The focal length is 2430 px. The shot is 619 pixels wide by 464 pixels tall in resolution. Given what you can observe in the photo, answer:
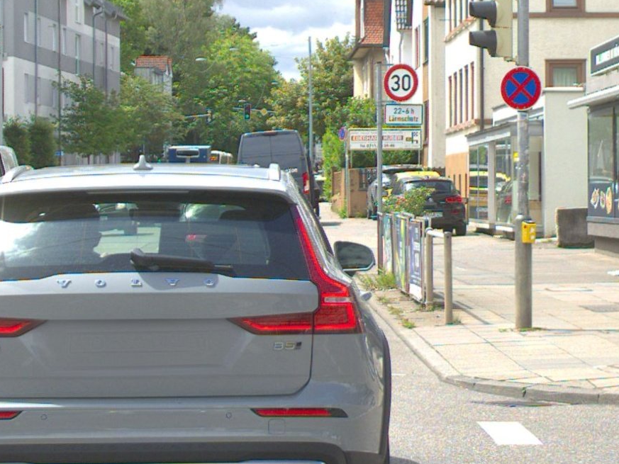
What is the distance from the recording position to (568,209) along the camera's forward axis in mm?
50943

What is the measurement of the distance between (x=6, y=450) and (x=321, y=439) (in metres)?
1.06

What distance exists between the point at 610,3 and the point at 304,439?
5886cm

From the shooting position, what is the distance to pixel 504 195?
58.7m

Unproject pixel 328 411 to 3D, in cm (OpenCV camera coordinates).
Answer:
(6, 61, 828)

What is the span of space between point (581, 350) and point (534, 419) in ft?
17.6

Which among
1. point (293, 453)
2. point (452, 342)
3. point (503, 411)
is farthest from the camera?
point (452, 342)

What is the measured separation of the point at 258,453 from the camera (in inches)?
320

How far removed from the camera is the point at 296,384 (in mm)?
8271

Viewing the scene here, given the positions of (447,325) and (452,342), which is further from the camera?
(447,325)

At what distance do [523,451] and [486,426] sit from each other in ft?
4.78

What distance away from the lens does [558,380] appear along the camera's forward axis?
17.3m

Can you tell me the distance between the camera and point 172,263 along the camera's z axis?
1000 centimetres

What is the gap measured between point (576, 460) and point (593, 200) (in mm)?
38487

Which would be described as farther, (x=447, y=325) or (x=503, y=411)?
(x=447, y=325)

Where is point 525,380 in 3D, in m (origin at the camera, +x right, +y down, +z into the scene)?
(1.55, 1.06, 17.50)

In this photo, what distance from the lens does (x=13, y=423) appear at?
26.9ft

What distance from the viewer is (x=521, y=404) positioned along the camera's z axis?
16619mm

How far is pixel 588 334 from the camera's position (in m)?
22.1

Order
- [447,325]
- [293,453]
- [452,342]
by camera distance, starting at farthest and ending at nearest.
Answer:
[447,325], [452,342], [293,453]

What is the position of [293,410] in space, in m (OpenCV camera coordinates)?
(-0.05, 0.60, 8.26)

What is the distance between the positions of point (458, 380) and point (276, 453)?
1035 cm

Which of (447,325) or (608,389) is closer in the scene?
(608,389)
